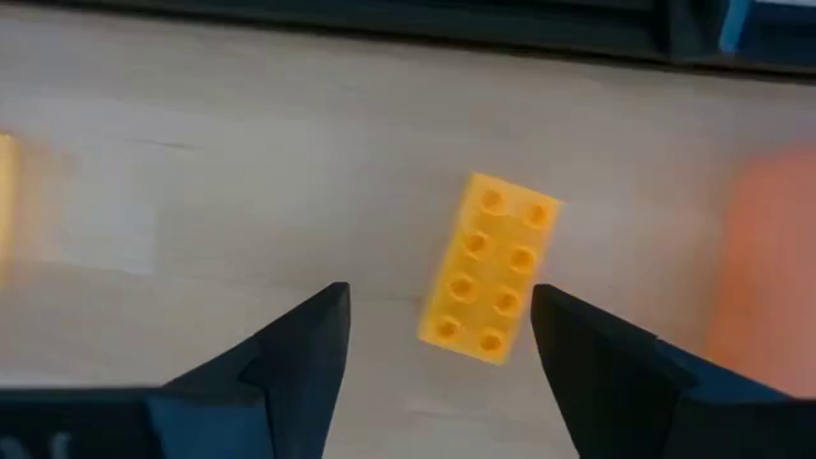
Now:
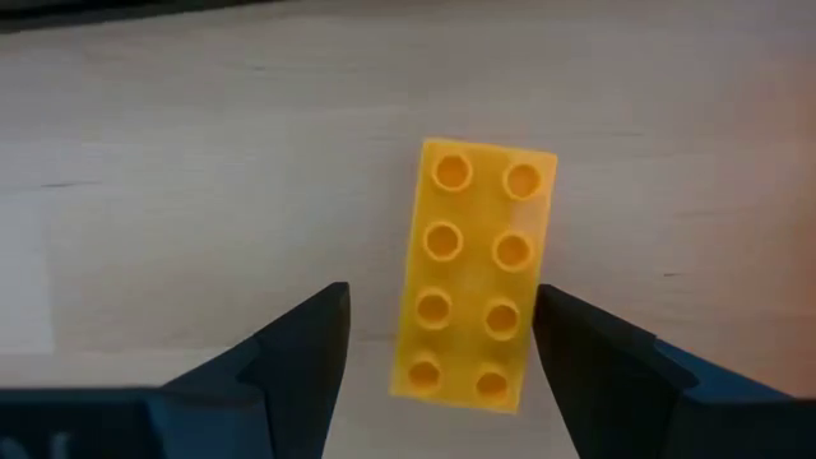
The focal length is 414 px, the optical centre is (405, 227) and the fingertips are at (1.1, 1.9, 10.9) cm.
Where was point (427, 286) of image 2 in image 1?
[461, 273]
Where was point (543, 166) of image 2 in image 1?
[551, 209]
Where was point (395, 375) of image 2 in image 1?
[426, 327]
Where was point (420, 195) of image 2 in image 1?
[466, 211]
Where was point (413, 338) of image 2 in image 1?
[444, 305]
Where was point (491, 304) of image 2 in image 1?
[502, 292]
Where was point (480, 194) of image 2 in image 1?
[506, 219]
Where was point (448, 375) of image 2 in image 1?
[462, 332]
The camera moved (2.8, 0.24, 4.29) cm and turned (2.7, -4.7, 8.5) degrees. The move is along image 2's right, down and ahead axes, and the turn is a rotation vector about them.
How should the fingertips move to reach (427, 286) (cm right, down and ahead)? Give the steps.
Same point in image 1: (461, 273)
Lens distortion: small
Without the rotation = (461, 273) rotated by (-2.7, 4.7, -8.5) degrees = (504, 282)
Shift in x = 504 - 427 = 77 px
Pixels from centre = 504 - 405 = 99 px
Depth = (focal length * move right - pixels from centre * move ahead) / shift = (414 * 2.8 - 99 * 4.29) / 77 = (1159.2 - 424.71) / 77 = 734.49 / 77 = 9.5 cm
Right of the camera = (x - centre x) * depth / focal length = (427 - 405) * 9.5 / 414 = 0.5 cm
Down from the camera = (y - centre y) * depth / focal length = (286 - 227) * 9.5 / 414 = 1.4 cm
Offset = (right, down, depth) - fingertips = (0.5, 1.4, 9.5) - (1.1, 1.9, 10.9) = (-0.6, -0.5, -1.4) cm
If I closed now, would that point be between the fingertips? yes
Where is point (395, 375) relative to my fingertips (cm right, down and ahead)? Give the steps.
Same point in image 1: (426, 327)
Lens distortion: small
Without the rotation = (426, 327) rotated by (-2.7, 4.7, -8.5) degrees = (477, 342)
Shift in x = 477 - 395 = 82 px
Pixels from centre = 477 - 405 = 72 px
Depth = (focal length * move right - pixels from centre * move ahead) / shift = (414 * 2.8 - 72 * 4.29) / 82 = (1159.2 - 308.88) / 82 = 850.32 / 82 = 10.4 cm
Right of the camera = (x - centre x) * depth / focal length = (395 - 405) * 10.4 / 414 = -0.3 cm
Down from the camera = (y - centre y) * depth / focal length = (375 - 227) * 10.4 / 414 = 3.7 cm
Offset = (right, down, depth) - fingertips = (-0.3, 3.7, 10.4) - (1.1, 1.9, 10.9) = (-1.4, 1.8, -0.5) cm
If I closed now, would that point be between the fingertips? maybe
